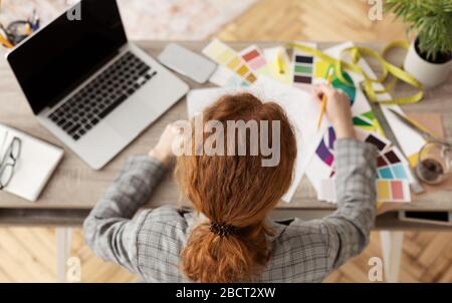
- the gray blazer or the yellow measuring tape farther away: yellow measuring tape
